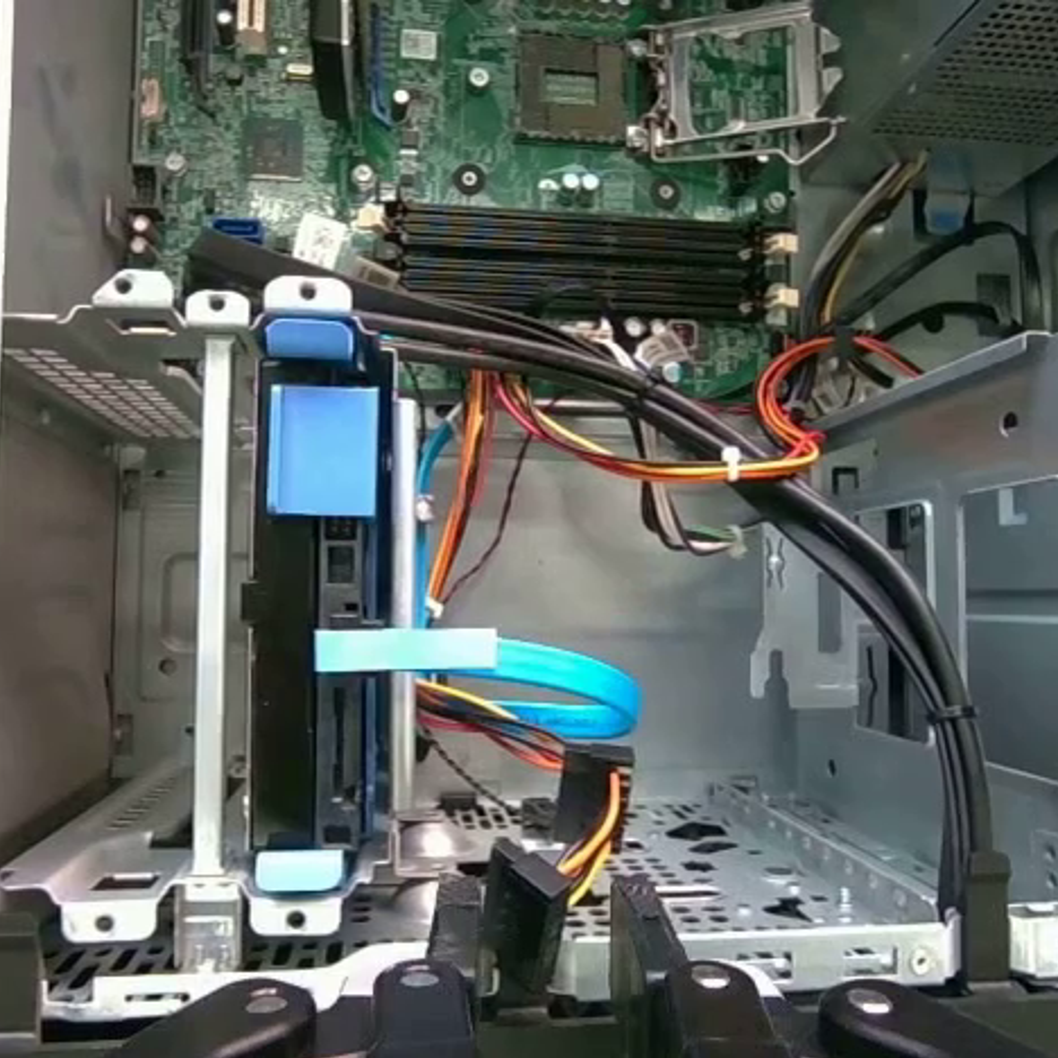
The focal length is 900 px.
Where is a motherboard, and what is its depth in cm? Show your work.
Position in the image: (448, 148)
Edges: (132, 198), (792, 198)
Size in pixels = 792 - 132 = 660 px
Actual size ≈ 24.5 cm
Distance = focal length · actual size / size in pixels = 900 · 24.5 / 660 = 33.4 cm
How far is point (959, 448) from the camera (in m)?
0.24
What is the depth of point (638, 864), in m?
0.26
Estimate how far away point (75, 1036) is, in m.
0.16
